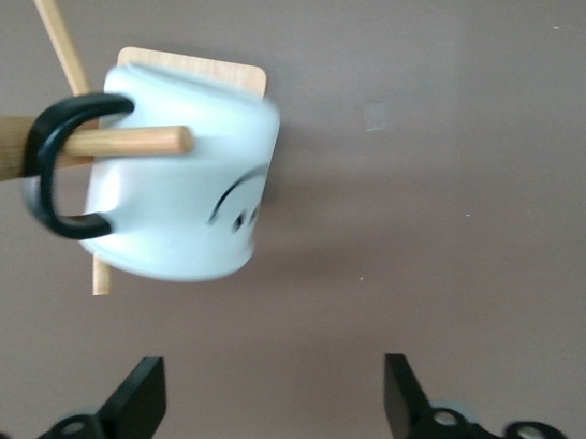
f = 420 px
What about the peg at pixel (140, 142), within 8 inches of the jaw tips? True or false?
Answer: true
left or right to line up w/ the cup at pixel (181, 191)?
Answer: The cup at pixel (181, 191)? left.
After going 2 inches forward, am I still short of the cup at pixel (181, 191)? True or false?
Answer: false
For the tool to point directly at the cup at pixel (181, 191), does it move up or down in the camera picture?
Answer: Camera frame says up.
